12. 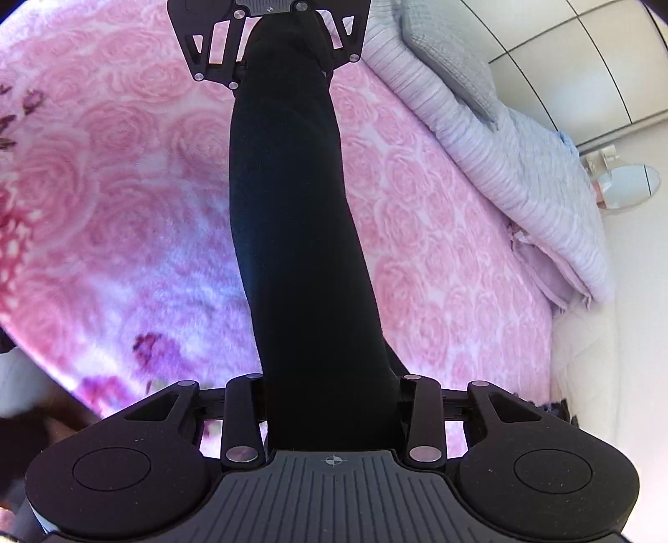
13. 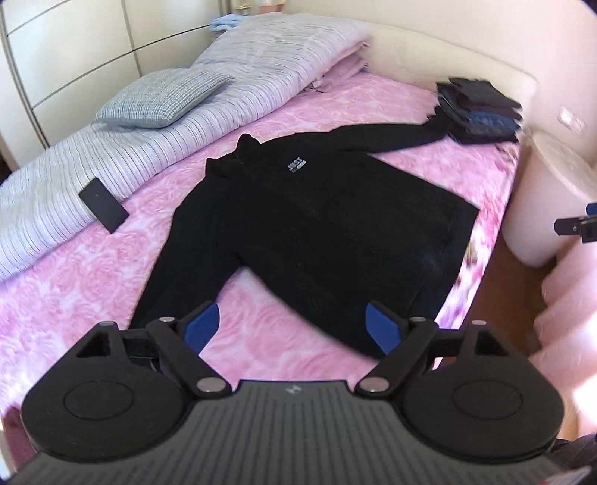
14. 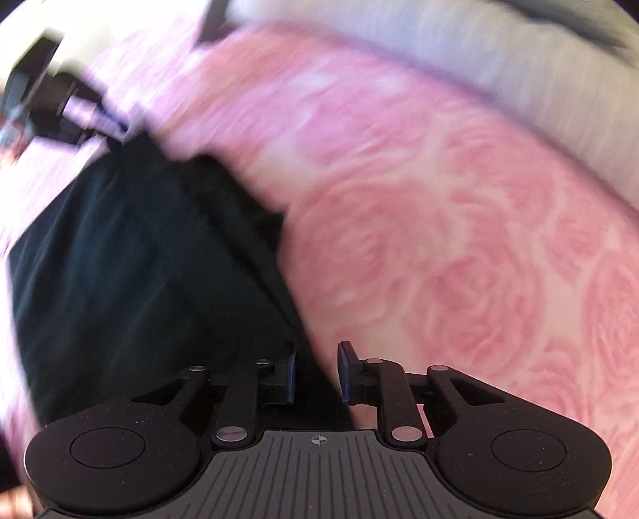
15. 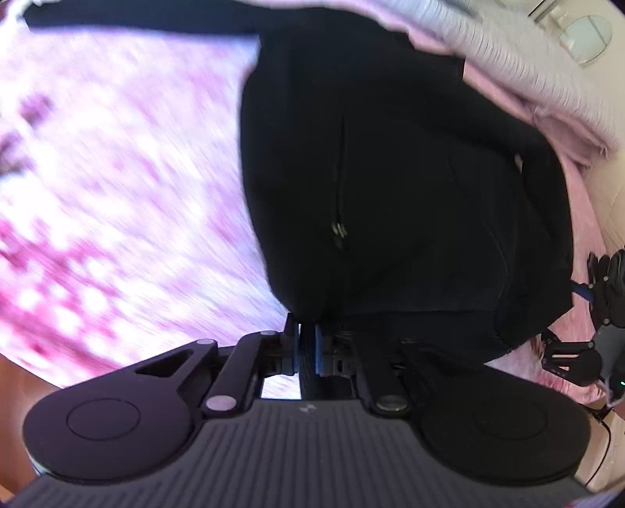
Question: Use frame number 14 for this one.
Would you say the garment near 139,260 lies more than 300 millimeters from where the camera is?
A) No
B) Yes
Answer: A)

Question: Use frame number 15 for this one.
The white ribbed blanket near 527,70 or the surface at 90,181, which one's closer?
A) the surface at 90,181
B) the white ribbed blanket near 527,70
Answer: A)

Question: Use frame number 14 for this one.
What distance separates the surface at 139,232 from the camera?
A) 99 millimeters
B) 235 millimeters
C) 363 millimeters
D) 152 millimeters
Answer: B)

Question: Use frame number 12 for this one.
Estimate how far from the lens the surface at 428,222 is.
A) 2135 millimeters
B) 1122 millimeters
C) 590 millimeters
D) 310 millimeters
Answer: C)

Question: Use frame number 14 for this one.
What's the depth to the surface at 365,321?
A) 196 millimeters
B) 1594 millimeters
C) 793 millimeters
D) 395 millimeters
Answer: A)

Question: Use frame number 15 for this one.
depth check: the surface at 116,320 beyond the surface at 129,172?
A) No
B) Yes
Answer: A)

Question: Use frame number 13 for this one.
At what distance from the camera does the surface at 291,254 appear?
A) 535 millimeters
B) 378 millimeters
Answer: A)

